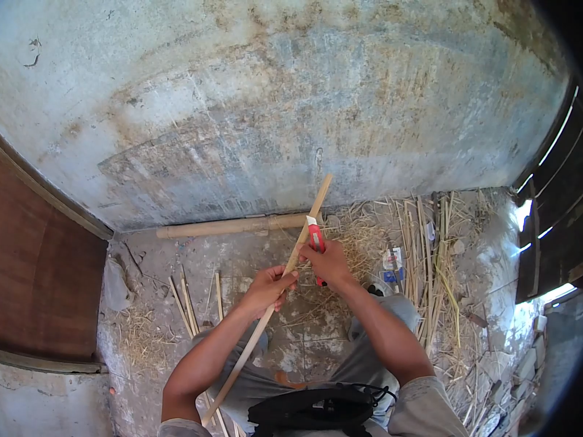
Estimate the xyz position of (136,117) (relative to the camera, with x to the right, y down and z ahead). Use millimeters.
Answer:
(-450, -306, 500)

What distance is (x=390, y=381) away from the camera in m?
0.375

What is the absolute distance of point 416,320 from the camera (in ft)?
1.350

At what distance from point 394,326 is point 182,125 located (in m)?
0.739

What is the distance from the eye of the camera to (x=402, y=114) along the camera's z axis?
2.011 ft

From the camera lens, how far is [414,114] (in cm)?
60.8

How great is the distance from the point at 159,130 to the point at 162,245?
68.2 centimetres

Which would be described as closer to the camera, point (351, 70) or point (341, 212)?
point (351, 70)

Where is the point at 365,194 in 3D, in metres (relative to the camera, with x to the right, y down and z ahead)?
(0.346, -0.109, 1.006)

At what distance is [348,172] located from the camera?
0.862 metres

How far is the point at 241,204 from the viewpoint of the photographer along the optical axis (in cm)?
99.3

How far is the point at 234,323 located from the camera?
0.374m

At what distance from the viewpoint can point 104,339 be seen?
31.24 inches

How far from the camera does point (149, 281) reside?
95.5cm

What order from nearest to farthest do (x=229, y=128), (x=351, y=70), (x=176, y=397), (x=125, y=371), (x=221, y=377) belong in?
(x=176, y=397) → (x=221, y=377) → (x=351, y=70) → (x=229, y=128) → (x=125, y=371)

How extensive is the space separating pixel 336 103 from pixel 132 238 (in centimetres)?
125.9

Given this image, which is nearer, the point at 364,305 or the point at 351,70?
the point at 364,305

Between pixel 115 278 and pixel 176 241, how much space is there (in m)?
0.428

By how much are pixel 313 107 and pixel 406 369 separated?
2.193 ft

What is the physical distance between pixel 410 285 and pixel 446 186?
0.569 m

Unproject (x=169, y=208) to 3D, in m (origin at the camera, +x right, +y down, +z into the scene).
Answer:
(-0.570, -0.048, 0.947)

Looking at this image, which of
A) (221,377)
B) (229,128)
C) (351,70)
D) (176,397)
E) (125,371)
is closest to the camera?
(176,397)
